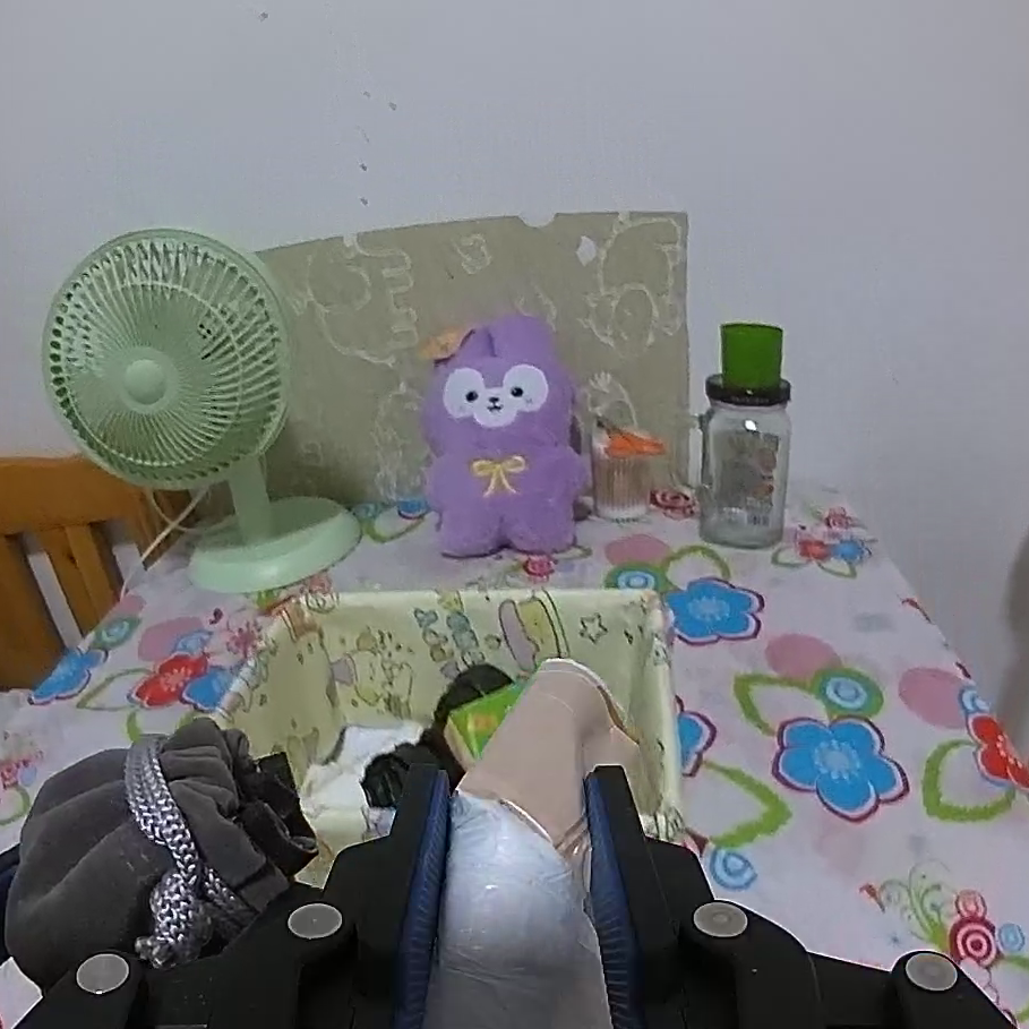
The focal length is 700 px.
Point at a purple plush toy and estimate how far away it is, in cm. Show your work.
Location: (508, 478)
Opposite edges: (428, 440), (569, 431)
Apparent size = √((569 − 428)² + (440 − 431)²) = 141 px
True size ≈ 12.3 cm
Distance from the camera = focal length × true size / apparent size = 700 × 12.3 / 141 = 61.1 cm
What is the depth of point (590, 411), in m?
0.671
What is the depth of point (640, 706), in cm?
32.2
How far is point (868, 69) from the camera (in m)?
0.450
